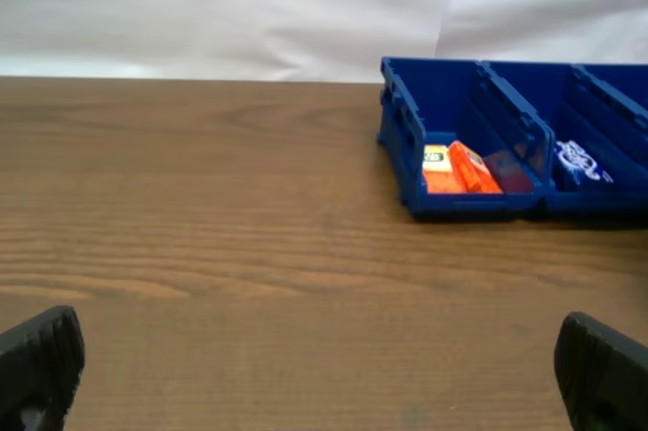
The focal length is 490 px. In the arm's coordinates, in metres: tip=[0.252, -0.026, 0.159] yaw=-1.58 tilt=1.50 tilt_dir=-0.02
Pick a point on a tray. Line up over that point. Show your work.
Tray: at (636, 195)
Spot straight below the gripper: below the image
Offset right in the image ≈ 0.254 m
Offset up in the image ≈ 0.270 m
Image right, in the arm's axes = (cos(yaw), sin(yaw)) = (cos(-1.58), sin(-1.58)) = (-0.009, -1.000)
Image up, in the arm's axes = (-sin(yaw), cos(yaw)) = (1.000, -0.009)
Move = offset right × image right + offset up × image up = 0.254 × (-0.009, -1.000) + 0.270 × (1.000, -0.009) = (0.268, -0.256) m
New position = tip + move = (0.252, -0.026) + (0.268, -0.256) = (0.520, -0.282) m
Length of the move = √(0.268² + (-0.256)²) = 0.371 m
Lined up already (within 0.02 m)? 0.371 ≥ 0.02, so no
